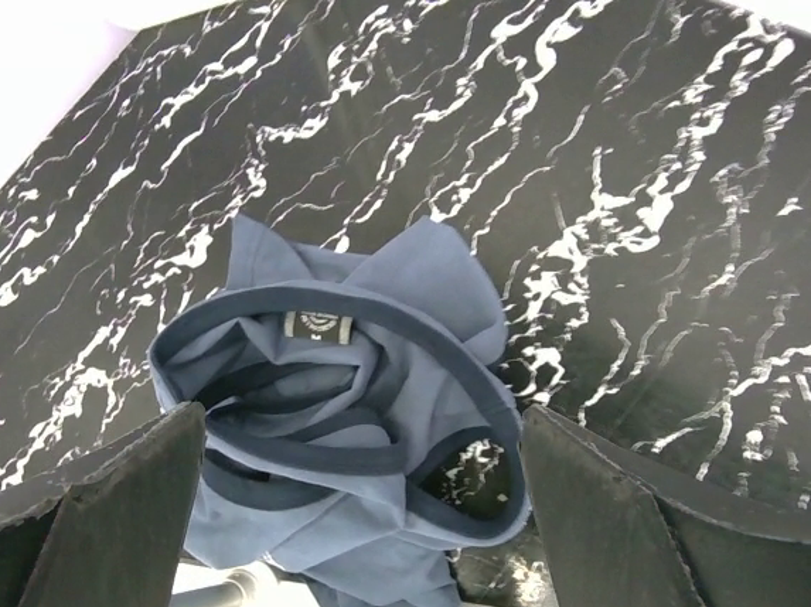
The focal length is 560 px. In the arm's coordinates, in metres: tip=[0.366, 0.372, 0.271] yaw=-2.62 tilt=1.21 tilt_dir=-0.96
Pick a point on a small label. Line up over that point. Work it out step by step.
Small label: pixel (303, 324)
Going straight down, the gripper lands at: (448, 489)
Offset right in the picture: about -0.072 m
Offset up in the picture: about 0.091 m
Picture right, in the arm's axes = (cos(yaw), sin(yaw)) = (cos(-2.62), sin(-2.62)) = (-0.867, -0.498)
Picture up, in the arm's axes = (-sin(yaw), cos(yaw)) = (0.498, -0.867)
Move = offset right * picture right + offset up * picture up = -0.072 * (-0.867, -0.498) + 0.091 * (0.498, -0.867) = (0.108, -0.043) m
New position = tip + move = (0.366, 0.372) + (0.108, -0.043) = (0.474, 0.329) m
Length of the move = sqrt(0.108^2 + (-0.043)^2) = 0.116 m
Already lined up (within 0.02 m)? 0.116 >= 0.02, so no
